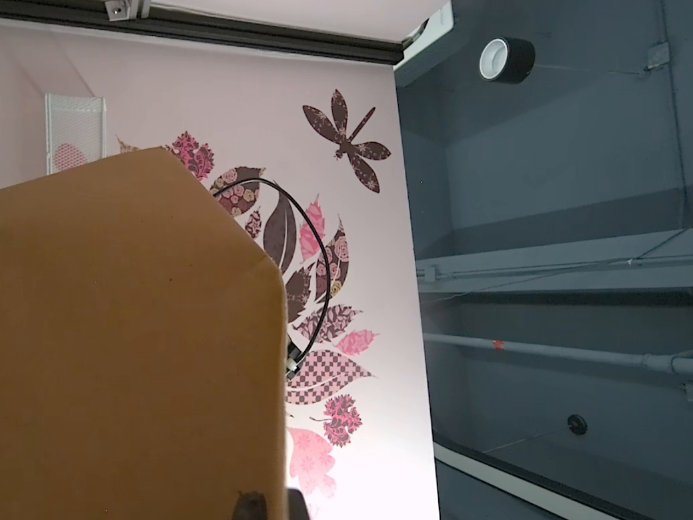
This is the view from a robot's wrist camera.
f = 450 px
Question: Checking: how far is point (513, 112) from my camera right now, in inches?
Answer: 121.7 in.

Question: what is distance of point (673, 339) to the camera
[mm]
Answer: 2421 mm.

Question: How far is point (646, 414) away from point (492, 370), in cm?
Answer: 87.6 cm.

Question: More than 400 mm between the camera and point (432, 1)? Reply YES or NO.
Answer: YES.

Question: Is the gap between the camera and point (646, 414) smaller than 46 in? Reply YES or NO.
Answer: NO.

